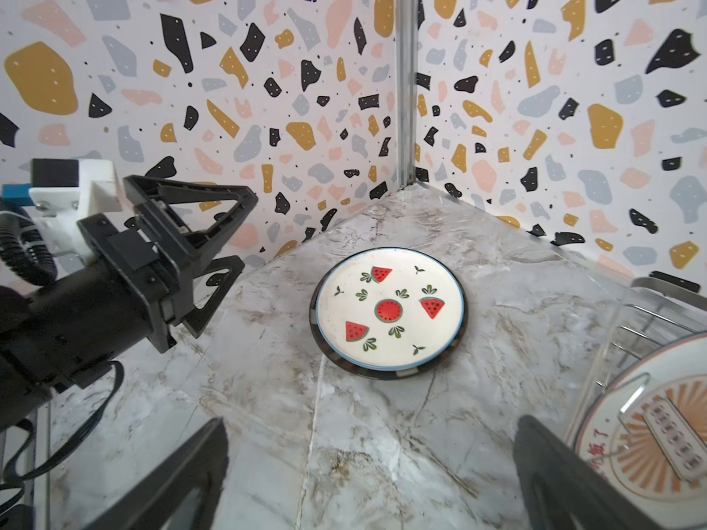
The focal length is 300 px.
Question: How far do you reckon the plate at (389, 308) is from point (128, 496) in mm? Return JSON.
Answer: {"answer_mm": 370}

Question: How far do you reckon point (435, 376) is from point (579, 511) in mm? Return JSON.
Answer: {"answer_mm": 315}

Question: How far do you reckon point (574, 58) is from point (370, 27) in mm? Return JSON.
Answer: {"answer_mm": 339}

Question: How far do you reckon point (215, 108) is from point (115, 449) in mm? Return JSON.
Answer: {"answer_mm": 435}

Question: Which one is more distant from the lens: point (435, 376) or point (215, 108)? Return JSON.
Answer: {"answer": "point (215, 108)"}

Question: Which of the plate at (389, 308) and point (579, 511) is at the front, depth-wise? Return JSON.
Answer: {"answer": "point (579, 511)"}

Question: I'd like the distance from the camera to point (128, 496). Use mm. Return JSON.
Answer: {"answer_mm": 67}

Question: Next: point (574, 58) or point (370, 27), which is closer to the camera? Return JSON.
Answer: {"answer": "point (574, 58)"}

